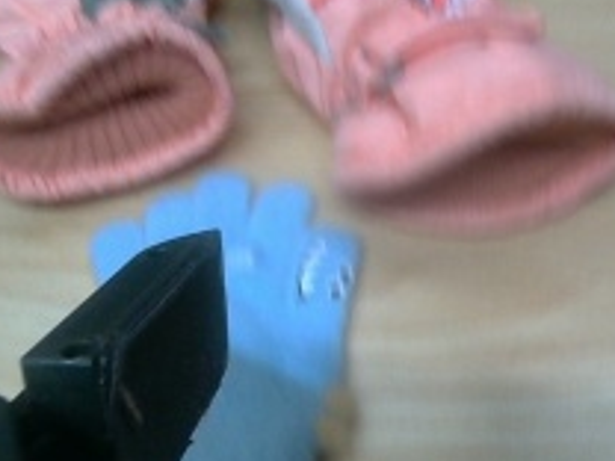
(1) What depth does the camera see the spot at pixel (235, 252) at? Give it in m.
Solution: Depth: 0.214 metres.
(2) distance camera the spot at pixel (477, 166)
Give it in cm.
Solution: Approximately 21.0 centimetres.
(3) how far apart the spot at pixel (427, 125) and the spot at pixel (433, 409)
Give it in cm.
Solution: Approximately 8.1 centimetres.
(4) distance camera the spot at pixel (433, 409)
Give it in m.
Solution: The camera is 0.174 metres from the spot at pixel (433, 409).
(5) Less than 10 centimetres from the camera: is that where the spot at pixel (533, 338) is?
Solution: no
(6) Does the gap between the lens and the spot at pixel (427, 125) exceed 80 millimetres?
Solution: yes
